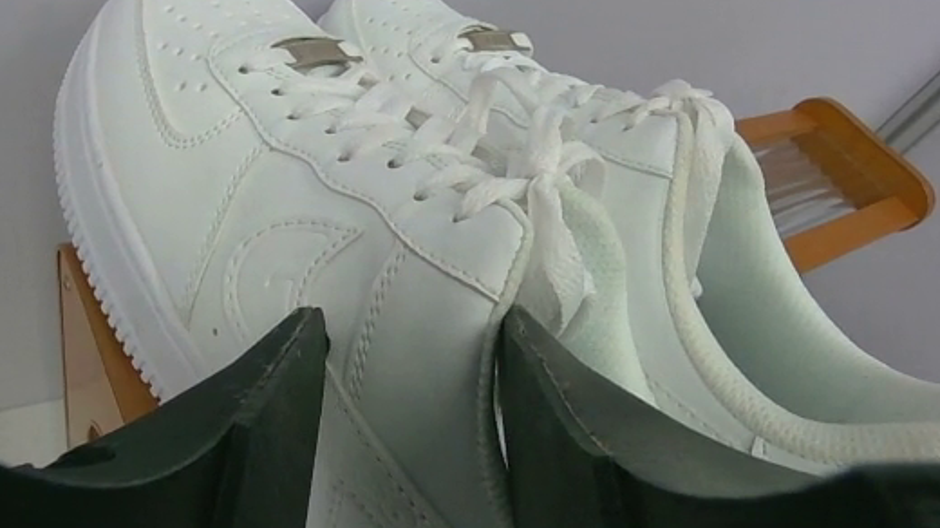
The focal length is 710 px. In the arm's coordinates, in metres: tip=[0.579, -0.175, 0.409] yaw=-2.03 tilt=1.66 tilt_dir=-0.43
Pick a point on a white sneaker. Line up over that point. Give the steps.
White sneaker: pixel (785, 382)
Where the gripper would land: (407, 325)
Gap right in the image ≈ 0.118 m
Gap up in the image ≈ 0.023 m, after correcting for the viewing angle (in raw pixels, the point is below the landing spot)
Image right, in the arm's axes = (cos(yaw), sin(yaw)) = (cos(-2.03), sin(-2.03)) = (-0.443, -0.896)
Image up, in the arm's axes = (-sin(yaw), cos(yaw)) = (0.896, -0.443)
Move = gap right * image right + gap up * image up = 0.118 * (-0.443, -0.896) + 0.023 * (0.896, -0.443) = (-0.032, -0.116) m
New position = tip + move = (0.579, -0.175) + (-0.032, -0.116) = (0.547, -0.291) m
Length of the move = sqrt((-0.032)^2 + (-0.116)^2) = 0.120 m
Lined up before the move (within 0.02 m)? 0.120 >= 0.02, so no
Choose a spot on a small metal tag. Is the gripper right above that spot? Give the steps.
Small metal tag: pixel (311, 53)
Where the gripper would land: (407, 325)
Gap right in the image ≈ -0.032 m
Gap up in the image ≈ 0.089 m
Image right, in the arm's axes = (cos(yaw), sin(yaw)) = (cos(-2.03), sin(-2.03)) = (-0.443, -0.896)
Image up, in the arm's axes = (-sin(yaw), cos(yaw)) = (0.896, -0.443)
Move = gap right * image right + gap up * image up = -0.032 * (-0.443, -0.896) + 0.089 * (0.896, -0.443) = (0.094, -0.011) m
New position = tip + move = (0.579, -0.175) + (0.094, -0.011) = (0.673, -0.186) m
Length of the move = sqrt(0.094^2 + (-0.011)^2) = 0.095 m
Lined up (within 0.02 m)? 0.095 >= 0.02, so no
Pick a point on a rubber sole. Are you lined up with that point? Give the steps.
Rubber sole: pixel (114, 259)
Where the gripper would land: (407, 325)
Gap right in the image ≈ -0.070 m
Gap up in the image ≈ 0.039 m
Image right, in the arm's axes = (cos(yaw), sin(yaw)) = (cos(-2.03), sin(-2.03)) = (-0.443, -0.896)
Image up, in the arm's axes = (-sin(yaw), cos(yaw)) = (0.896, -0.443)
Move = gap right * image right + gap up * image up = -0.070 * (-0.443, -0.896) + 0.039 * (0.896, -0.443) = (0.066, 0.045) m
New position = tip + move = (0.579, -0.175) + (0.066, 0.045) = (0.645, -0.130) m
Length of the move = sqrt(0.066^2 + 0.045^2) = 0.080 m
Lined up (within 0.02 m)? 0.080 >= 0.02, so no
